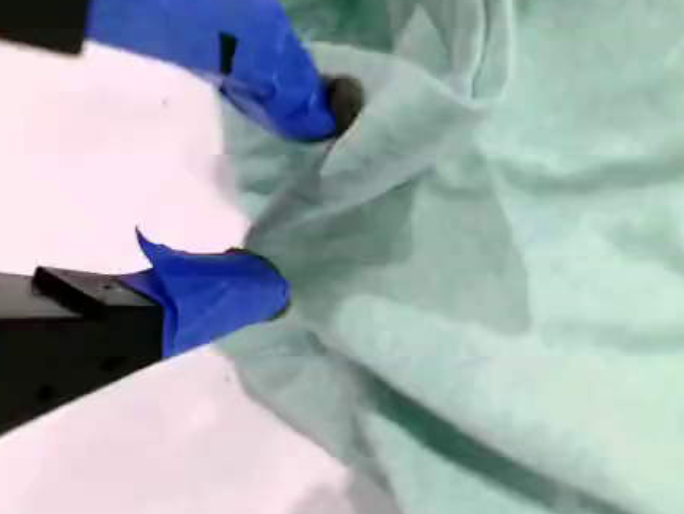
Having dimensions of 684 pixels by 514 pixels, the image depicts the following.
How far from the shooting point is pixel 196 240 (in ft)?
0.900

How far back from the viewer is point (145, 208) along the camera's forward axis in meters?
0.300

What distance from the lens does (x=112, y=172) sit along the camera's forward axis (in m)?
0.325

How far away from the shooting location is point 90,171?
1.093 feet
